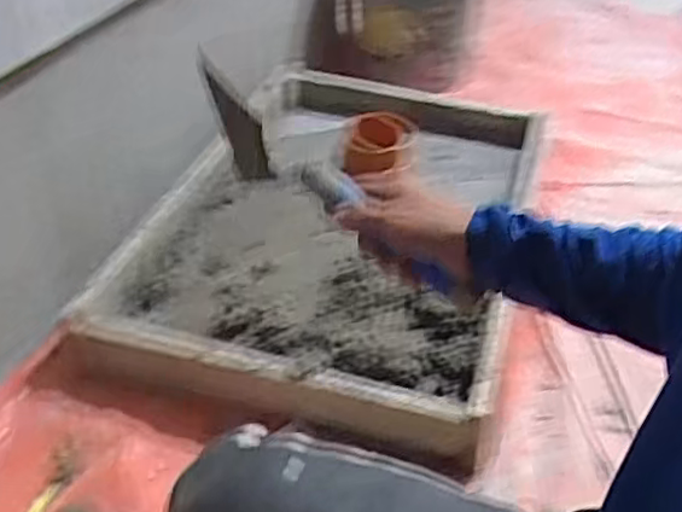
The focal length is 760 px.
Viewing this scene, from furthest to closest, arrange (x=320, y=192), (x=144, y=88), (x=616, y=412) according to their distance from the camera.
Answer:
(x=144, y=88), (x=616, y=412), (x=320, y=192)

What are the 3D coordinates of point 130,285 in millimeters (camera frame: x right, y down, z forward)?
(-283, 40, 1040)

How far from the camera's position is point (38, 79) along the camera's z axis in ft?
2.723

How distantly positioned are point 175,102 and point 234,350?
42.2 centimetres

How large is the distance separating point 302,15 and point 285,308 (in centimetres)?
89.5

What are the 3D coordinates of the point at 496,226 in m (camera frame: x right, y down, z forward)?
(0.115, -0.022, 0.555)

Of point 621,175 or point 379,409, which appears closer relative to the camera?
point 379,409

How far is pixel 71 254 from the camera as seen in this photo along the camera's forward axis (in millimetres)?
1045

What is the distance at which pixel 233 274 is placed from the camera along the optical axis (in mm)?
1098

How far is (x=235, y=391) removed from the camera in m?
0.907

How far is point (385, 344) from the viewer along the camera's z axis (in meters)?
0.943

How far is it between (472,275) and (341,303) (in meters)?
0.485

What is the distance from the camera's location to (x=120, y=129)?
1046 mm

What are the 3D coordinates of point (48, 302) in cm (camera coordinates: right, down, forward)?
(-39.2, 6.3, 104.0)

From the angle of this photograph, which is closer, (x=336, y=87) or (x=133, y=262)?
(x=133, y=262)

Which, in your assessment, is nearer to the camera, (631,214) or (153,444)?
(153,444)

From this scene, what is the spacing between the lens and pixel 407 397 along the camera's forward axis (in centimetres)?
84.9

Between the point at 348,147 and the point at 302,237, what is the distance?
15.6cm

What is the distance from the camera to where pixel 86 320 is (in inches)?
36.79

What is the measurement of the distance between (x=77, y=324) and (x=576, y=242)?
0.629 metres

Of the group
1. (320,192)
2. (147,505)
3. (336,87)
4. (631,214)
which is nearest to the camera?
(320,192)

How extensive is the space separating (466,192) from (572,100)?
29.5cm

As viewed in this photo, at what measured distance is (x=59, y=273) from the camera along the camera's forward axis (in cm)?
103.7
